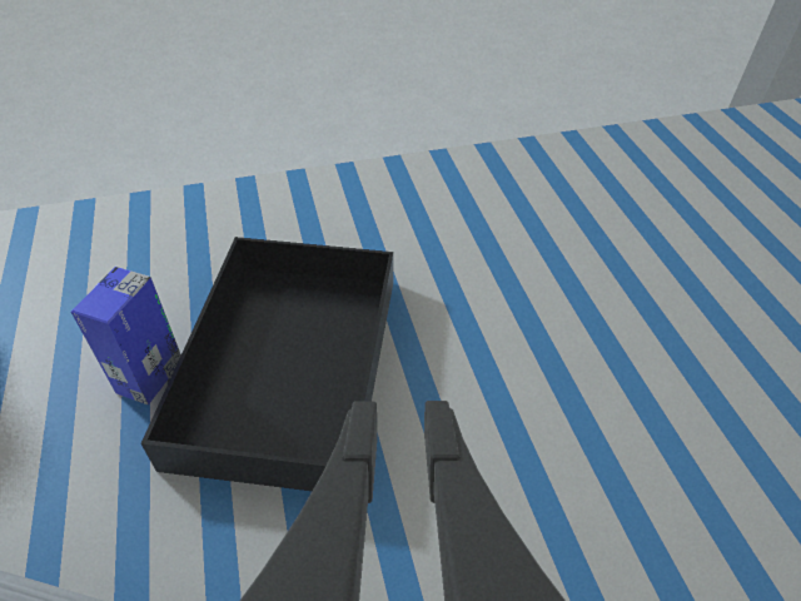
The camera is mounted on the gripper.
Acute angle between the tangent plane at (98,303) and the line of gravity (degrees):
90
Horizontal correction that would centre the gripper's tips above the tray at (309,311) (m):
0.140
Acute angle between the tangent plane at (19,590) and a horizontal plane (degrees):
0
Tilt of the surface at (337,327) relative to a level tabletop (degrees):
0
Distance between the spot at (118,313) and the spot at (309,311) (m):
0.114
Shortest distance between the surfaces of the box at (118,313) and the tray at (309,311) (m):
0.011
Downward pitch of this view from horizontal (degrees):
47
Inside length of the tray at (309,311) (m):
0.137
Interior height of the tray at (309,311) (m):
0.024
